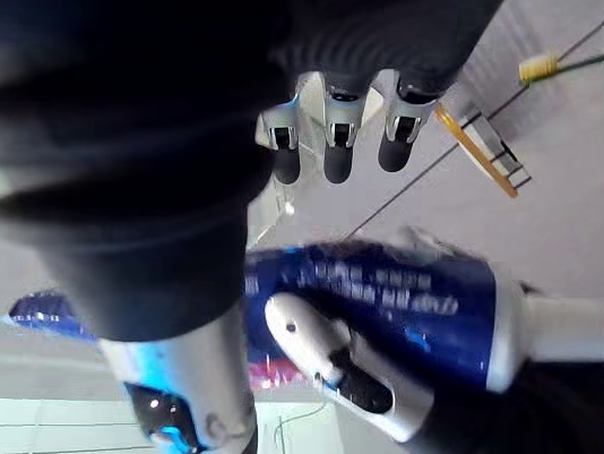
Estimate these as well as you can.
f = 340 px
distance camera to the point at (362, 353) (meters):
0.107
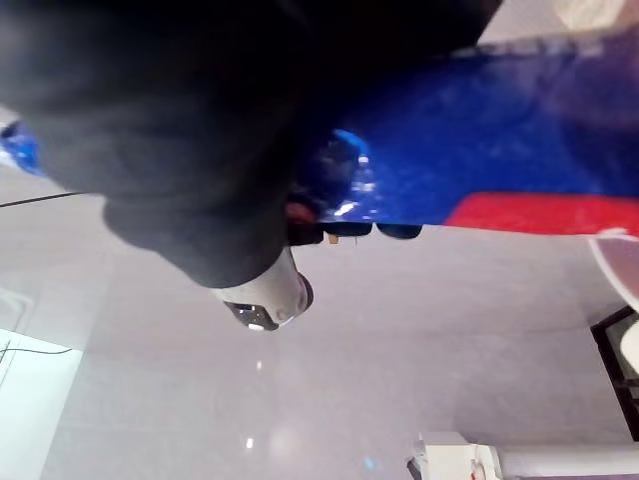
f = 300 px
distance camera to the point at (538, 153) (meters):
0.066
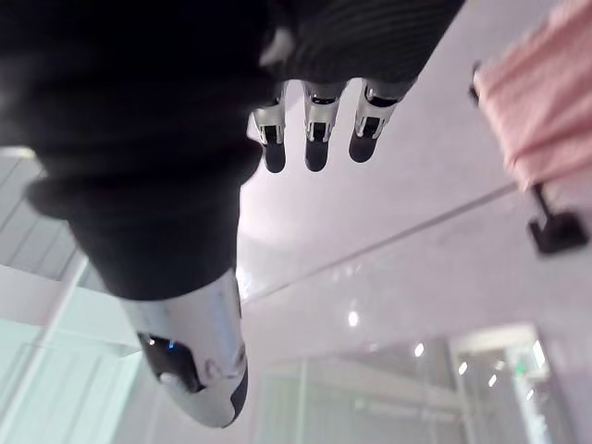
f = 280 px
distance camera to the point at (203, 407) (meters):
0.075
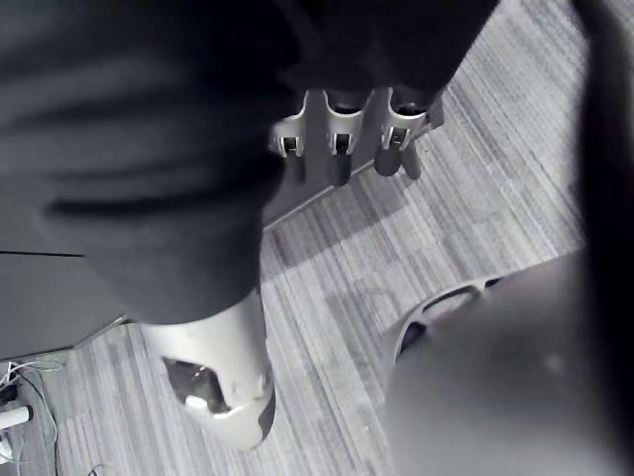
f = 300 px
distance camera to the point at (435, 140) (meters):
0.630
